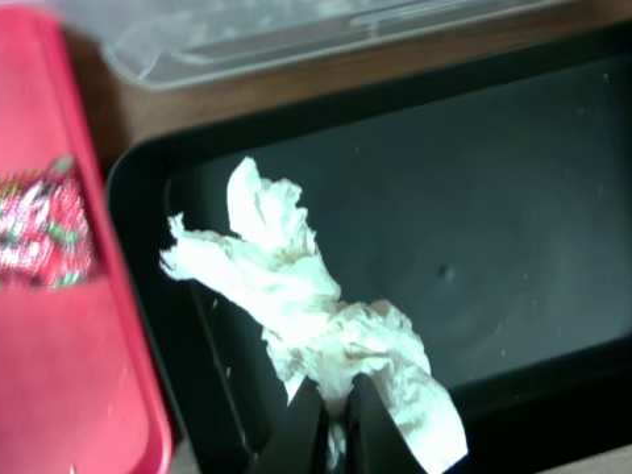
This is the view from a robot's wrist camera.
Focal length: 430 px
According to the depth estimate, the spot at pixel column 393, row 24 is 19.2 cm from the camera.
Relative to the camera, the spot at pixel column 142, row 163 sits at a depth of 17.5 cm.
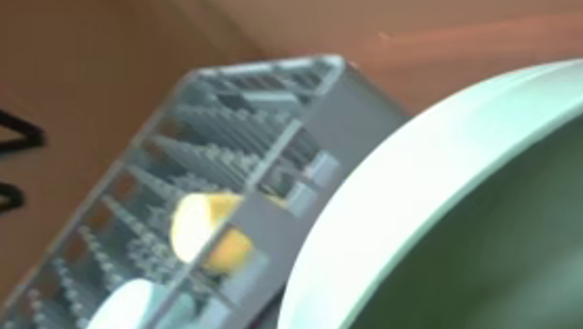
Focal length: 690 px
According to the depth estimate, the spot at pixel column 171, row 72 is 112.5 cm from the camera.
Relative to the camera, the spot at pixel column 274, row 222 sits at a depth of 52.9 cm.
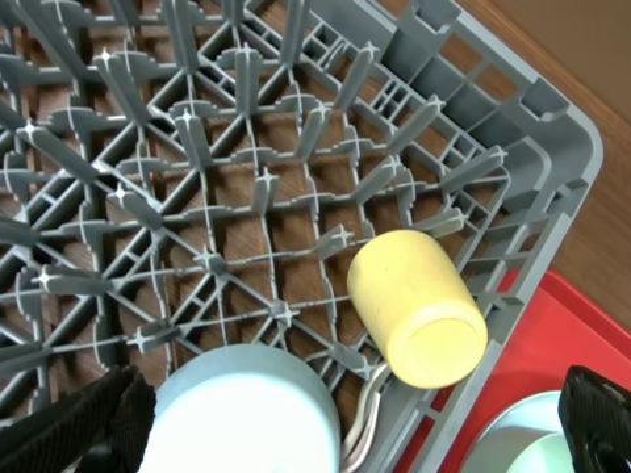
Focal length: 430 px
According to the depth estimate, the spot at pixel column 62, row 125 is 29.6 cm from the camera.
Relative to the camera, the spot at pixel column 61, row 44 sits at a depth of 28.8 cm.
